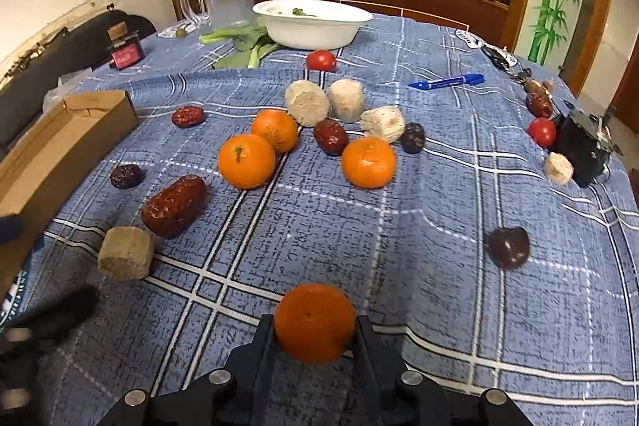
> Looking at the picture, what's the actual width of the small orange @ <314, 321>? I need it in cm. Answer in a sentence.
The width of the small orange @ <314, 321> is 3.1 cm.
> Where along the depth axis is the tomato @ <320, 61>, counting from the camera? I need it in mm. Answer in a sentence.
Measured from the camera, the tomato @ <320, 61> is 246 mm away.
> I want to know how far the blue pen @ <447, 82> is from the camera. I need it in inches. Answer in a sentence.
In this image, the depth of the blue pen @ <447, 82> is roughly 9.8 in.
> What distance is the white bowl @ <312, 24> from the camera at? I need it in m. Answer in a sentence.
The white bowl @ <312, 24> has a depth from the camera of 0.248 m.
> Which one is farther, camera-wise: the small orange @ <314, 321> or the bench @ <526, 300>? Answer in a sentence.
Checking the small orange @ <314, 321> against the bench @ <526, 300>, the farther from the camera turns out to be the bench.
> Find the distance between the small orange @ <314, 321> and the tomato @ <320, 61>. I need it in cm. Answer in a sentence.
The tomato @ <320, 61> lies at a distance from the small orange @ <314, 321> of about 26.0 cm.
